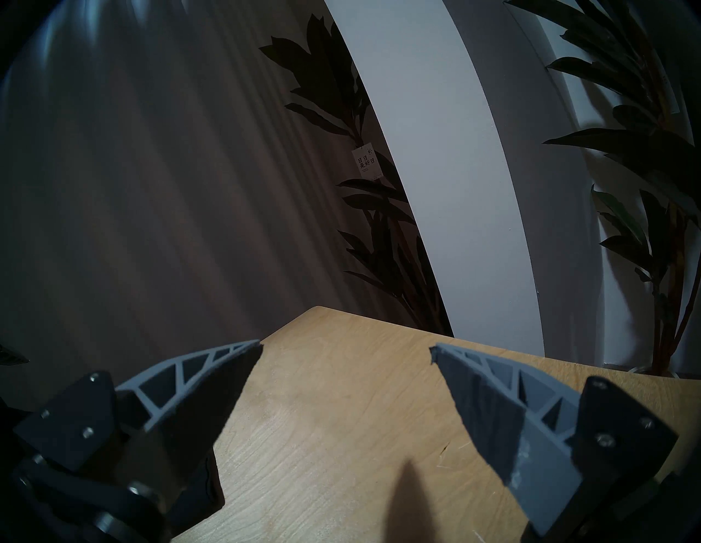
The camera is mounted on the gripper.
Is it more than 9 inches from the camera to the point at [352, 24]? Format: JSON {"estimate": true}
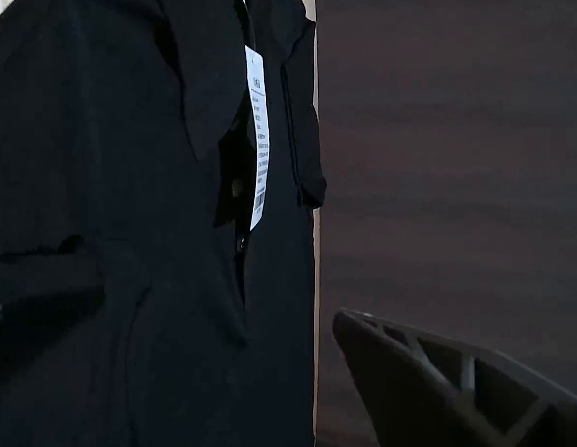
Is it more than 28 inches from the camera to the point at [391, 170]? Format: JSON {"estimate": true}
